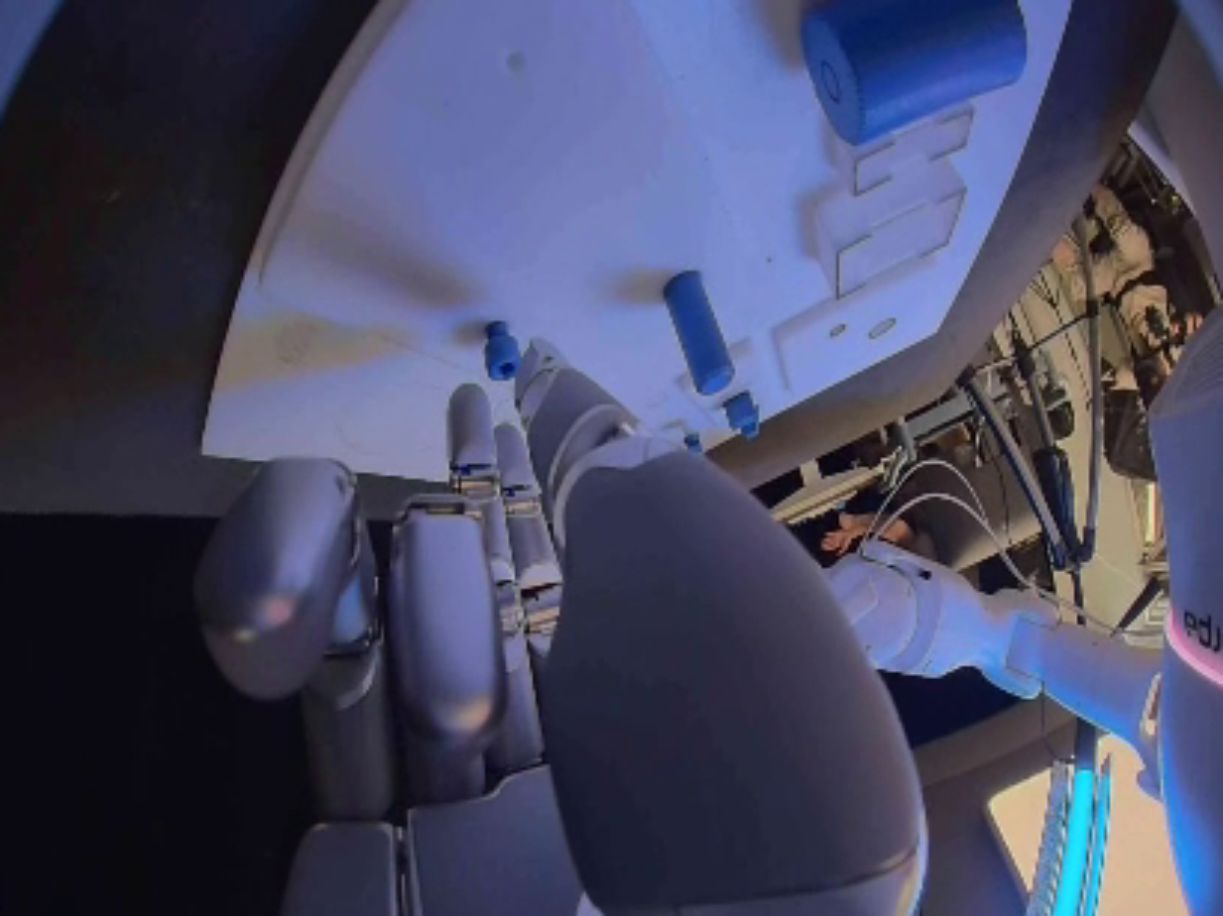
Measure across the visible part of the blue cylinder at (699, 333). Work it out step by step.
Real size: about 4.1 cm
Edges: (679, 277), (719, 389)
Apparent size = sqrt((719 - 679)^2 + (389 - 277)^2) = 119 px
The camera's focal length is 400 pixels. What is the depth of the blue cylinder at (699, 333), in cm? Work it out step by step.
Depth = focal length * real size / apparent size = 400 * 4.1 / 119 = 13.8 cm
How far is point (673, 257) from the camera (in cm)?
15.3
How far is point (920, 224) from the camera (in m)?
0.131
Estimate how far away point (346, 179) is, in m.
0.081
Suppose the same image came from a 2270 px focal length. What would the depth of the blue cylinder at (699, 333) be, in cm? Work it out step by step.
Depth = focal length * real size / apparent size = 2270 * 4.1 / 119 = 78.2 cm
